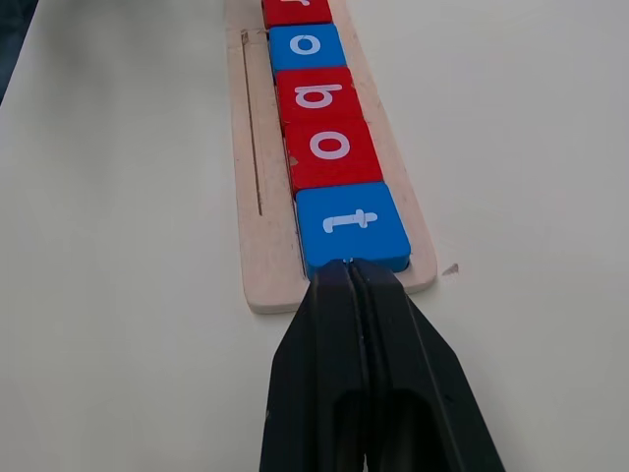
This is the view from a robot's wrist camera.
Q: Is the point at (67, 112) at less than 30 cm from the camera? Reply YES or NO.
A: YES
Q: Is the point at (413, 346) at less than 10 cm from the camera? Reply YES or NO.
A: YES
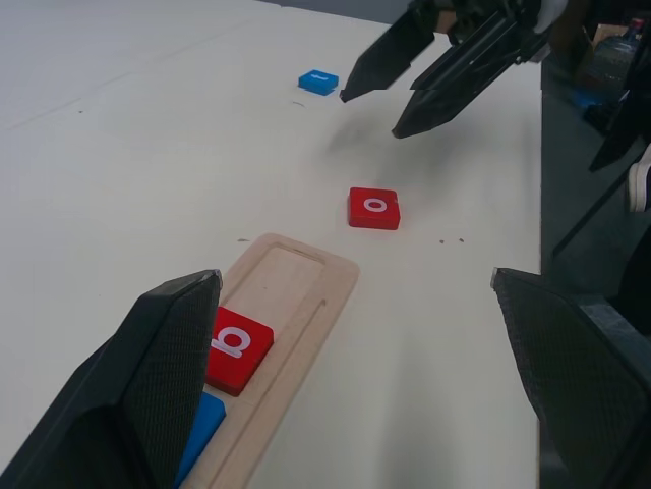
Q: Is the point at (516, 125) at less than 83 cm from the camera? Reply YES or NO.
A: YES
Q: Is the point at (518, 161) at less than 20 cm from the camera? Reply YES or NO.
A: NO
